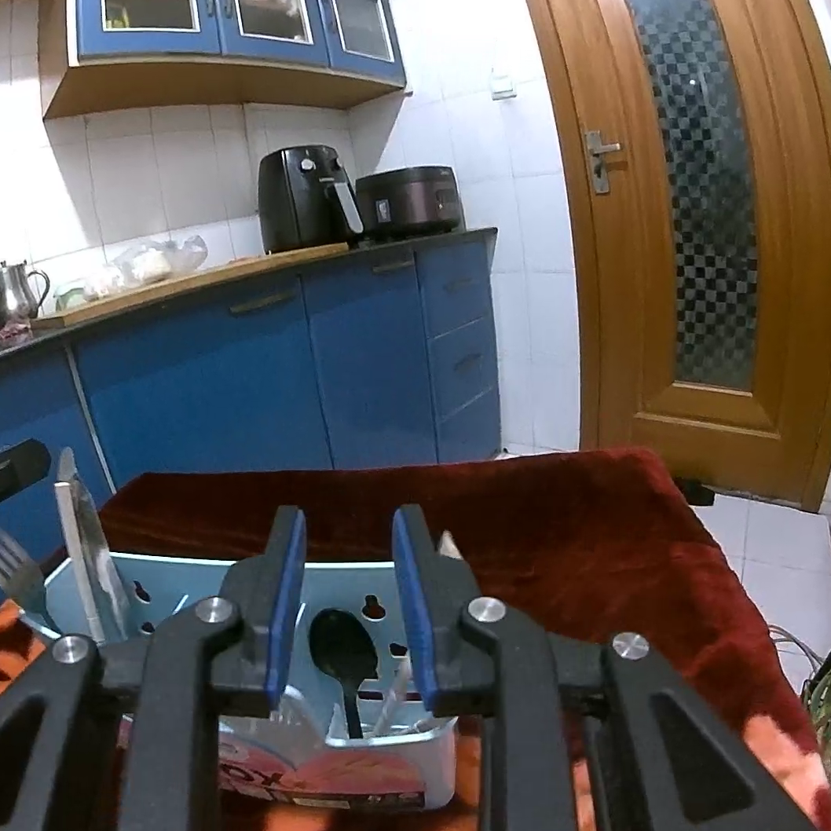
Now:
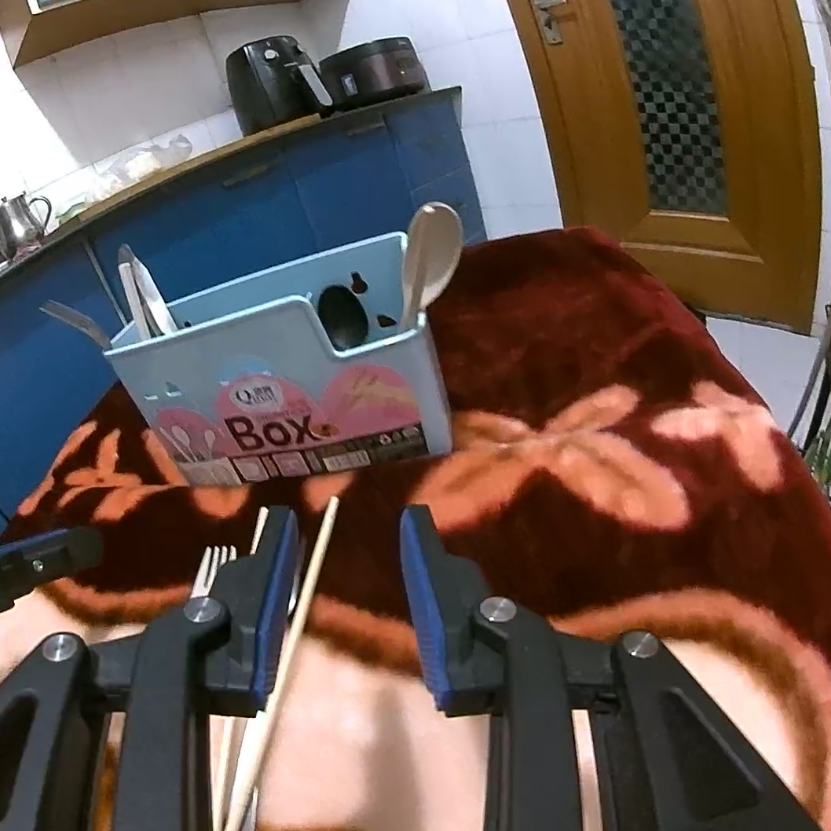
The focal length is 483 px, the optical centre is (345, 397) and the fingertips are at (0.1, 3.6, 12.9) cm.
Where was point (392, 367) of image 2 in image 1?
[399, 756]
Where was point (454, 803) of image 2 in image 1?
out of view
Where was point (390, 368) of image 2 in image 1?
[397, 757]
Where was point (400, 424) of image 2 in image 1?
[398, 791]
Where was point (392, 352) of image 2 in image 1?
[402, 746]
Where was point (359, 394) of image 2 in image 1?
[351, 770]
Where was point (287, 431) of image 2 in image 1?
[250, 775]
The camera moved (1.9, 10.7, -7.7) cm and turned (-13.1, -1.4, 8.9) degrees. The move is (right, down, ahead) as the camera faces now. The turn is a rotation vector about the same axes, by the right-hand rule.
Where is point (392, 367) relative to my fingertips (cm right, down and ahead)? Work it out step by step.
Match in image 1: (399, 756)
Lens distortion: too large to triangulate
Depth ≈ 24.3 cm
Right of the camera = (x - centre x) * depth / focal length = (392 - 345) * 24.3 / 483 = 2.4 cm
Down from the camera = (y - centre y) * depth / focal length = (367 - 397) * 24.3 / 483 = -1.5 cm
From the fingertips = (right, down, depth) - fingertips = (2.4, -1.5, 24.3) - (0.1, 3.6, 12.9) = (2.3, -5.1, 11.4) cm
Would closing now pinch that exact spot? no
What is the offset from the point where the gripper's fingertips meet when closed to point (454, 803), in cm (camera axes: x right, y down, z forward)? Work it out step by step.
Match in image 1: out of view, so can't triangulate
Depth ≈ 11.6 cm
Right of the camera ≈ 3.6 cm
Down from the camera ≈ 13.6 cm
From the fingertips = (right, down, depth) - fingertips = (3.6, 13.6, 11.6) - (0.1, 3.6, 12.9) = (3.5, 10.0, -1.3) cm
Would closing now pinch that exact spot? no
